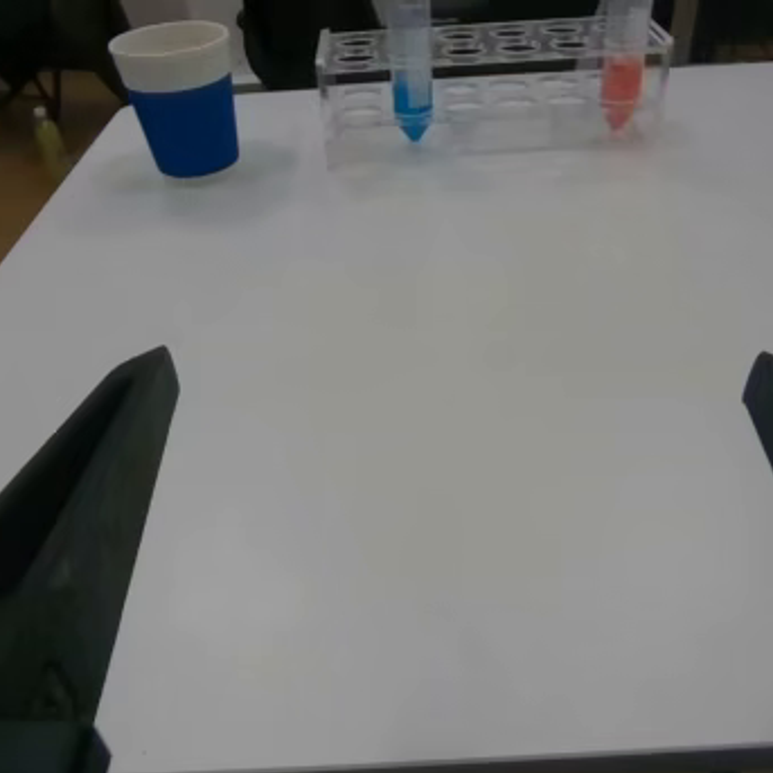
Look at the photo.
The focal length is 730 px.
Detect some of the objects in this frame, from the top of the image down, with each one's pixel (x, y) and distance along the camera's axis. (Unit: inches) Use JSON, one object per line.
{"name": "tube with red liquid", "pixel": [623, 64], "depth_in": 19.3}
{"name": "blue and white cup", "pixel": [176, 75], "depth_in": 17.9}
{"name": "clear test tube rack", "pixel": [526, 84], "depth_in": 22.8}
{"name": "tube with blue liquid", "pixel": [404, 118], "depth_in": 19.8}
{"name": "small bottle", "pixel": [55, 156], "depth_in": 86.4}

